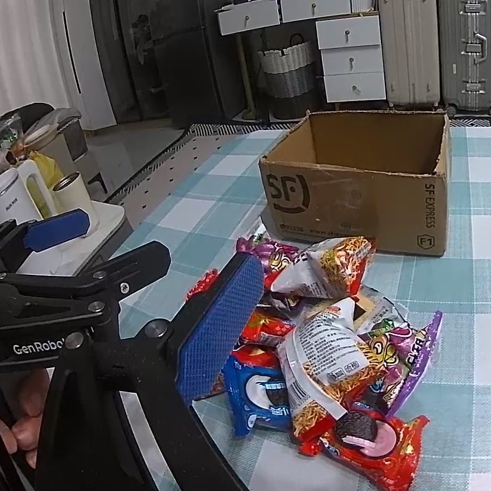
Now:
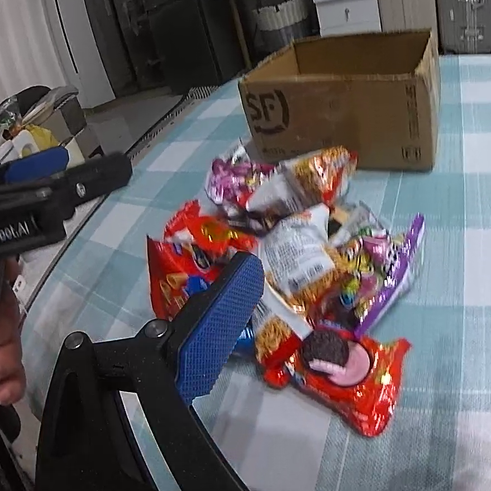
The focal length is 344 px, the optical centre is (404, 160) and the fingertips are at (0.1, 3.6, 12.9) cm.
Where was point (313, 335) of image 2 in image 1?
[346, 416]
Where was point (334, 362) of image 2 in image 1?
[365, 438]
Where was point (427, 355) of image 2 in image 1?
[443, 427]
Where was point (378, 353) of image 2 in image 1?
[403, 430]
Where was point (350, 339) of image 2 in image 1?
[378, 419]
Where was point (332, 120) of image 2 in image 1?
[351, 207]
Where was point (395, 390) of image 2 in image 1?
[417, 458]
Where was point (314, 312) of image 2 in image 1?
[348, 398]
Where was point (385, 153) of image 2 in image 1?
[401, 240]
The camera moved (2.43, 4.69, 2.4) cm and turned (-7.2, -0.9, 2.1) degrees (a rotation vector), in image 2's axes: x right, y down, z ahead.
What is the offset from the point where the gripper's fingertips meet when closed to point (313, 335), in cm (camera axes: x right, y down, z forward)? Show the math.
Same point in image 1: (346, 416)
Lens distortion: large, but it mostly cancels out here
Without the rotation = (346, 416) rotated by (7.2, 0.9, -2.1) degrees = (364, 355)
Shift in x = 364 − 313 = 51 px
Pixels from centre = 364 − 404 = -40 px
Depth = (focal length × move right − pixels from centre × move ahead) ÷ shift = (344 × 2.43 − (-40) × 2.4) ÷ 51 = (835.92 − (-96)) ÷ 51 = 931.92 ÷ 51 = 18.3 cm
Right of the camera ≈ -5.5 cm
Down from the camera ≈ 10.6 cm
Offset = (right, down, depth) − fingertips = (-5.5, 10.6, 18.3) − (0.1, 3.6, 12.9) = (-5.6, 7.0, 5.4) cm
If I closed now, would that point be between the fingertips? no
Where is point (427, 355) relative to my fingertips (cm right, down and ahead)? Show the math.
Same point in image 1: (443, 427)
Lens distortion: too large to triangulate
Estimated depth ≈ 20.0 cm
Right of the camera ≈ 1.5 cm
Down from the camera ≈ 12.9 cm
Offset = (right, down, depth) − fingertips = (1.5, 12.9, 20.0) − (0.1, 3.6, 12.9) = (1.4, 9.3, 7.1) cm
If I closed now, would that point be between the fingertips? no
